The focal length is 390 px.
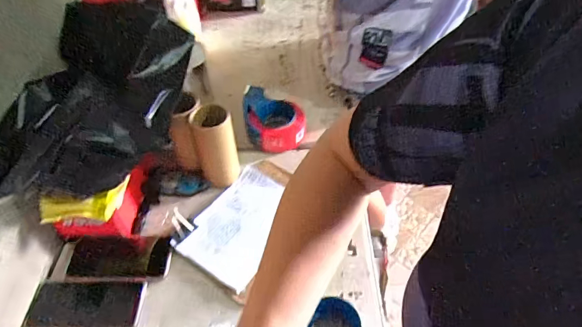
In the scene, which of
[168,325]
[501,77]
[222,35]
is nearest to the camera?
[501,77]

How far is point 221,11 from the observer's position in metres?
1.192

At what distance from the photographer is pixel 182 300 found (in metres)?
0.615

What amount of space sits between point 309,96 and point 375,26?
0.799 ft

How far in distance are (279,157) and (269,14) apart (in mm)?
614

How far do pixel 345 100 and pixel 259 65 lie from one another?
0.263m

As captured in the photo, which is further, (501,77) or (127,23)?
(127,23)

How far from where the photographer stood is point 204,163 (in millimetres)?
788

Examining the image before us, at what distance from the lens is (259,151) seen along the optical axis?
83.1cm

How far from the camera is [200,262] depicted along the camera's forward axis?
0.651 m

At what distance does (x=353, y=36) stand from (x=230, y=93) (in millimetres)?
322

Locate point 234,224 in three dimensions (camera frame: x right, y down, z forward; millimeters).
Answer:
(-100, 109, 702)

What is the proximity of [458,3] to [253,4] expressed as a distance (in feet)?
2.183

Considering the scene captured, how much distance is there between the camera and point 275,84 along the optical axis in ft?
3.280

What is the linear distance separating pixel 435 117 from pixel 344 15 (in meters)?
0.663

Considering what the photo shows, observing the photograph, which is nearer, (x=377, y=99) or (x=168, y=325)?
(x=377, y=99)

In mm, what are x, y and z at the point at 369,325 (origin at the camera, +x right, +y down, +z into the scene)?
(115, 239, 580)

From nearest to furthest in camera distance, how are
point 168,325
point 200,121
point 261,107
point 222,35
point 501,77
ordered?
point 501,77 < point 168,325 < point 200,121 < point 261,107 < point 222,35

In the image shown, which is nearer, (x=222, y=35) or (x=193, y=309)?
(x=193, y=309)

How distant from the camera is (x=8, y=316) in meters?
0.568

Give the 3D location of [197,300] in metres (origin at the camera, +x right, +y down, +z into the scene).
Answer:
(-0.146, 0.214, 0.615)

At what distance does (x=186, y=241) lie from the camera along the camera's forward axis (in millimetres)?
668

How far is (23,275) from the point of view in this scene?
1.944 feet
